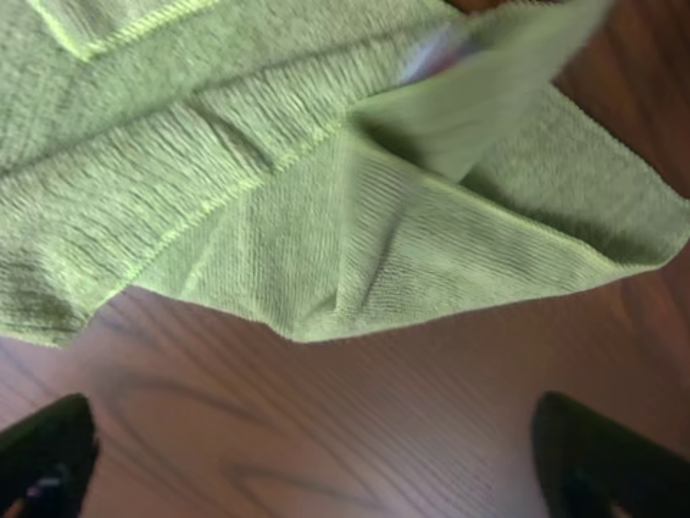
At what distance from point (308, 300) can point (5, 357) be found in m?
0.171

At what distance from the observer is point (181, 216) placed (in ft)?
0.631

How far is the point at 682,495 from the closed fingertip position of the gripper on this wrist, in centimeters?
6.0

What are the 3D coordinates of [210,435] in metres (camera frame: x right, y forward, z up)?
(-0.080, 0.270, -0.104)

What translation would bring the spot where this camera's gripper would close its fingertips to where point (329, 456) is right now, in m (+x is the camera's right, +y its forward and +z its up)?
(-0.001, 0.187, -0.085)

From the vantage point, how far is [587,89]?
18.9 centimetres

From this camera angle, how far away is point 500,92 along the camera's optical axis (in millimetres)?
182

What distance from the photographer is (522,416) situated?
0.891ft

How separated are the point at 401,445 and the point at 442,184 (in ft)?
0.535

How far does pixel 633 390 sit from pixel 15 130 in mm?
329

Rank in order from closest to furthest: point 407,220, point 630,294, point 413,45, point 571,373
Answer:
point 413,45, point 407,220, point 630,294, point 571,373

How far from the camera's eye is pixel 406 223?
201 mm

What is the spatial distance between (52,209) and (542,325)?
9.25 inches

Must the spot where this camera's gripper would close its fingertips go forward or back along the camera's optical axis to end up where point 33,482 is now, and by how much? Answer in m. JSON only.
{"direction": "back", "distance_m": 0.020}

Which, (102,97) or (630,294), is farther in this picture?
(630,294)

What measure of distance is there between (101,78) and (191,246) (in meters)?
0.076

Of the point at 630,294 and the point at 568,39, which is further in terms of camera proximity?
the point at 630,294

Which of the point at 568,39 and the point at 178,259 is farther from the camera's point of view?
the point at 178,259

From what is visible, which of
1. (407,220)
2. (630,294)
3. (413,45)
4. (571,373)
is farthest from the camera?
(571,373)

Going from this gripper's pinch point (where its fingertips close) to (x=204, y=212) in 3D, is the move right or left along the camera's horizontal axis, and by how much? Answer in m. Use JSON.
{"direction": "left", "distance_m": 0.051}

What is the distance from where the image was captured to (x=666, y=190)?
21.0cm

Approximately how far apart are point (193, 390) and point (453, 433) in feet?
0.495

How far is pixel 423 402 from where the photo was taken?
0.863ft

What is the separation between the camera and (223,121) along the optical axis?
17.4 centimetres

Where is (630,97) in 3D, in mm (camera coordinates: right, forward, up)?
(112, 192, 64)

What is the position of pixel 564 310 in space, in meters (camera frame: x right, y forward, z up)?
(0.107, 0.238, -0.025)

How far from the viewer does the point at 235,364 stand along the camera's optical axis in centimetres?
24.5
